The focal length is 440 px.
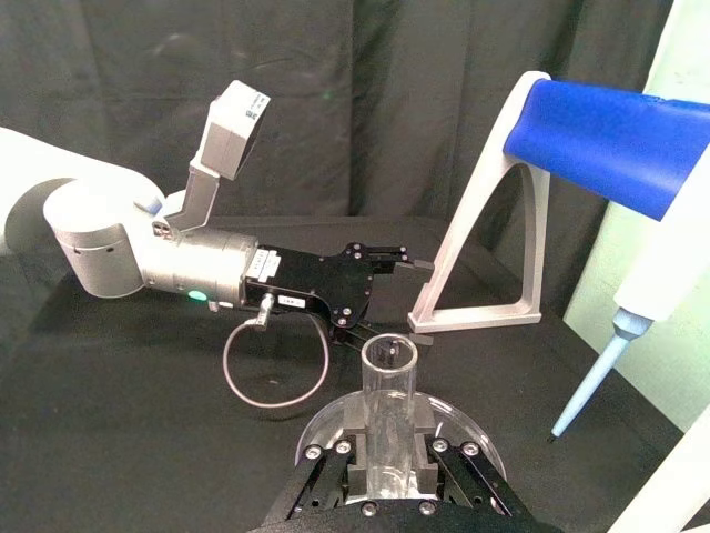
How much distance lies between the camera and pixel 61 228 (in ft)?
1.01

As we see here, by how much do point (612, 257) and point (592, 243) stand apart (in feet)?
0.18

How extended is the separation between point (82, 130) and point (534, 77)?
0.66 m

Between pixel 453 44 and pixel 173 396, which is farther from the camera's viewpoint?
pixel 453 44

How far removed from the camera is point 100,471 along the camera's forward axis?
31.5cm

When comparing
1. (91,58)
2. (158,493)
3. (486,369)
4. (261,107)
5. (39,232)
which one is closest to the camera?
(261,107)

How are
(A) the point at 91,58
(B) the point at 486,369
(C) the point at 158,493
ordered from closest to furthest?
(C) the point at 158,493
(B) the point at 486,369
(A) the point at 91,58

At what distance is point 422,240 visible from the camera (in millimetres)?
741

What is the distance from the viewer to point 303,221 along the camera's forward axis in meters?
0.78

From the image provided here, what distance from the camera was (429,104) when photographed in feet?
2.42

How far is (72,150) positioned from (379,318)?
56.8 cm

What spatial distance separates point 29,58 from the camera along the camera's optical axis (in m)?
0.63

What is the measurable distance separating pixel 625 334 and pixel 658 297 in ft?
0.10

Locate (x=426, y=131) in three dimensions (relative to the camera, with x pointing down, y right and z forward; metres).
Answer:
(-0.237, 0.126, 0.761)

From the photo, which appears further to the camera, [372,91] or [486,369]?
[372,91]

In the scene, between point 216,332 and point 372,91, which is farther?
point 372,91

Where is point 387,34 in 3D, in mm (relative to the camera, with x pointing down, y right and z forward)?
(-362, 52, 678)

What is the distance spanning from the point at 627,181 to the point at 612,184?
0.01 m

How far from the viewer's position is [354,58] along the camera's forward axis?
684mm

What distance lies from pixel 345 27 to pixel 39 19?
1.406 ft

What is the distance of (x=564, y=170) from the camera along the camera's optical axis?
34.2cm

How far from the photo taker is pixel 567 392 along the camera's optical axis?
0.43 m

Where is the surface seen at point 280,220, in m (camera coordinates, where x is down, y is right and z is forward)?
(-0.083, -0.131, 0.774)
